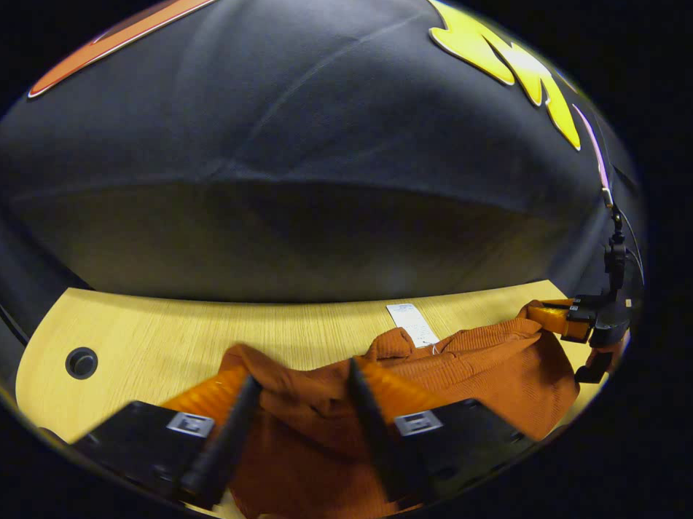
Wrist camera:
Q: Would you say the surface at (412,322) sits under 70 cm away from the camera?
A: yes
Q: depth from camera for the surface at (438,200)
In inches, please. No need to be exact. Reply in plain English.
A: From where the picture was taken, the surface at (438,200) is about 8 in away.
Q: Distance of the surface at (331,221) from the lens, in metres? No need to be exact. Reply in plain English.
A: Looking through the camera, the surface at (331,221) is about 0.20 m away.
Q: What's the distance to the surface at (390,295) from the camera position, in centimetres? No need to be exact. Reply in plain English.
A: Relative to the camera, the surface at (390,295) sits at a depth of 32 cm.
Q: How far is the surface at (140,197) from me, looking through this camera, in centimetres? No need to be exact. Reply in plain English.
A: Relative to the camera, the surface at (140,197) sits at a depth of 13 cm.
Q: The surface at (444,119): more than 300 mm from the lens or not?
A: no
